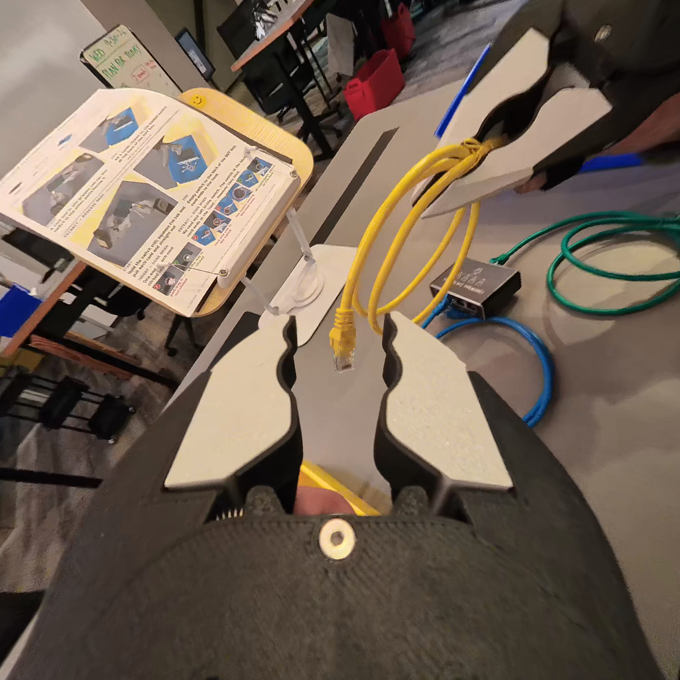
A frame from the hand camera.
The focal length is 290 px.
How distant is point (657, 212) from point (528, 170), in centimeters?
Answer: About 28.3 cm, straight-line.
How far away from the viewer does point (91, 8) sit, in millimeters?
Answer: Close to 4519 mm.
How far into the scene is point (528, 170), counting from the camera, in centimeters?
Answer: 16.3 cm from the camera.
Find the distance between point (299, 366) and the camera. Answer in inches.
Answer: Roughly 19.1 in.
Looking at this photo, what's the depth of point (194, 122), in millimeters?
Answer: The depth is 444 mm.
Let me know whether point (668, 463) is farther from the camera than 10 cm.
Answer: Yes
